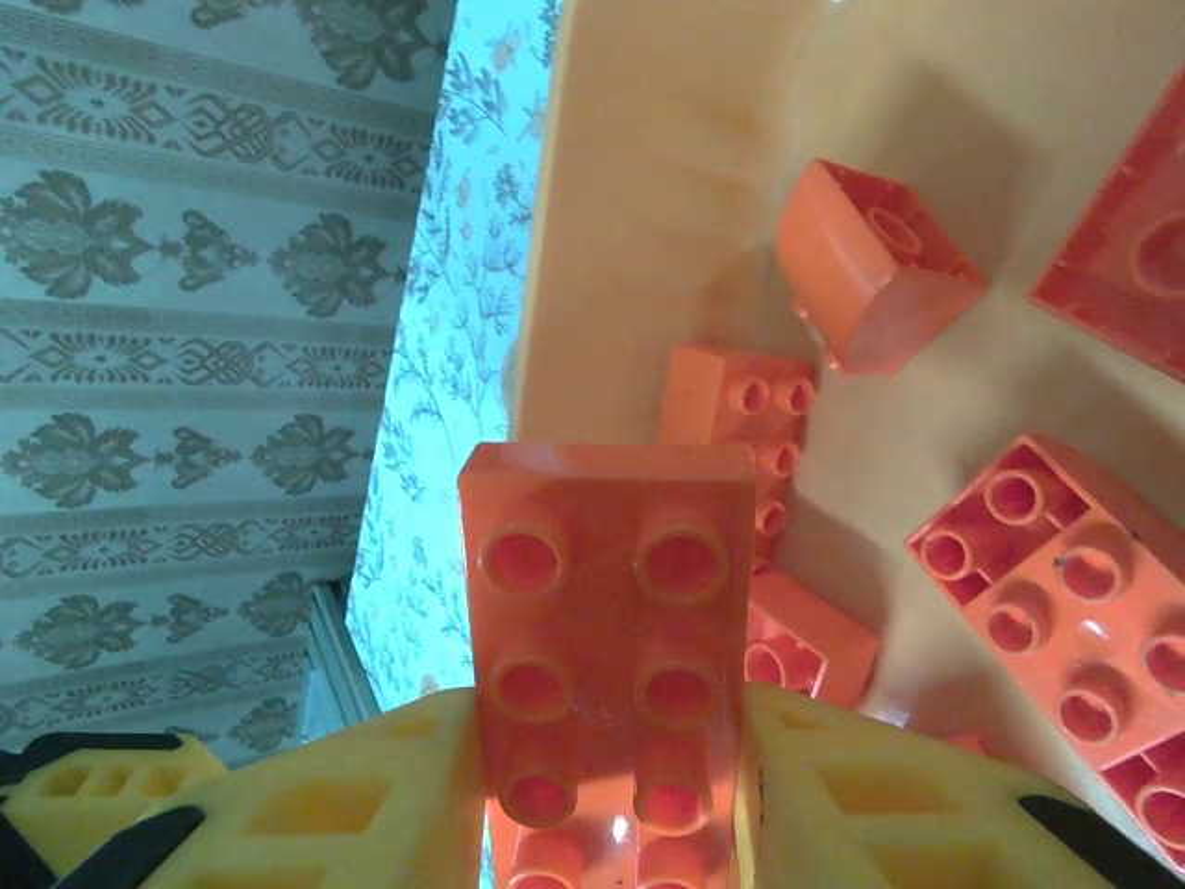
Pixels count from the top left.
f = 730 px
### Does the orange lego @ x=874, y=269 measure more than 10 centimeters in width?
no

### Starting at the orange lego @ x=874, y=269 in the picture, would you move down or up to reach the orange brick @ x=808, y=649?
down

